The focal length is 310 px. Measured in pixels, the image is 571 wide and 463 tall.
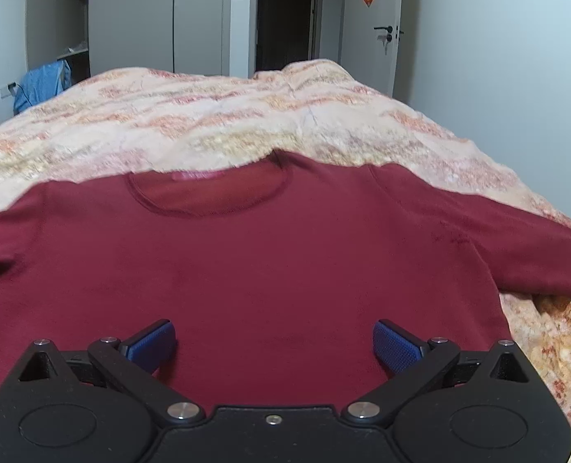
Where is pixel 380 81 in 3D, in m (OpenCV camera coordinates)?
(0.672, -1.057, 1.904)

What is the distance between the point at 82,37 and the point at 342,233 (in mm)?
3637

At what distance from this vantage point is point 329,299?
0.556 ft

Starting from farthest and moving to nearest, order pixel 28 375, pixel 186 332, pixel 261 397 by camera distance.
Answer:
1. pixel 186 332
2. pixel 261 397
3. pixel 28 375

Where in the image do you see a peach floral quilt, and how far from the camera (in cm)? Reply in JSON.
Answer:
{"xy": [229, 117], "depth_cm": 53.4}

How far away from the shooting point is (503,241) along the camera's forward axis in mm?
225

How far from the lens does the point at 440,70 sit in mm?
1701

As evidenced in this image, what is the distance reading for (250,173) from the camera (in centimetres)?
32.0

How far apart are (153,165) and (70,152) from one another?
0.216 m

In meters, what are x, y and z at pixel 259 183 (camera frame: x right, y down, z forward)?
(-0.026, -0.048, 0.304)

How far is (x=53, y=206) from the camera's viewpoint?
0.239 metres

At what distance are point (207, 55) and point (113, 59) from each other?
84.9 cm

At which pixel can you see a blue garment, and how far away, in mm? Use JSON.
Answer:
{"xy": [42, 84], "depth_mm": 1633}

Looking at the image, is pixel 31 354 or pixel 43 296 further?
pixel 43 296

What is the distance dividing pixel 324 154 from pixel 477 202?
0.653 feet

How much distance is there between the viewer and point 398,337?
113 millimetres

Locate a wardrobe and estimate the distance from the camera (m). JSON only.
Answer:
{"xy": [126, 22], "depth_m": 1.905}

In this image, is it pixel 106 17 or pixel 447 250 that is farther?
pixel 106 17

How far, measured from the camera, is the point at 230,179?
12.08 inches

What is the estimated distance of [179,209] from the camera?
262mm
